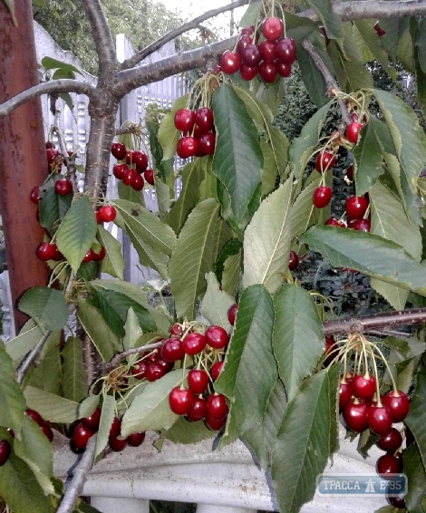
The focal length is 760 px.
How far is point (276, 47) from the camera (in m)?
0.65
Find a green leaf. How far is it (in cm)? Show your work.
Pixel: (249, 362)
Edges: (235, 439), (260, 285)
Apparent size = √((260 − 235)² + (439 − 285)²) = 156 px
Actual size ≈ 11.0 cm
Depth = focal length × actual size ÷ apparent size = 760 × 11.0 ÷ 156 = 53.6 cm
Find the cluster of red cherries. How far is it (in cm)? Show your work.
Pixel: (261, 53)
Edges: (216, 70), (293, 40)
Apparent size = √((293 − 216)² + (70 − 40)²) = 83 px
Actual size ≈ 7.1 cm
Depth = focal length × actual size ÷ apparent size = 760 × 7.1 ÷ 83 = 65.0 cm
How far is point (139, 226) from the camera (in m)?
0.78
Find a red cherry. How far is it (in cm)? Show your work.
Pixel: (397, 404)
Edges: (392, 391), (401, 421)
Apparent size = √((401 − 392)² + (421 − 391)²) = 31 px
Actual size ≈ 2.4 cm
Depth = focal length × actual size ÷ apparent size = 760 × 2.4 ÷ 31 = 58.8 cm
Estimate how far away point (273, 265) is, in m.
0.56
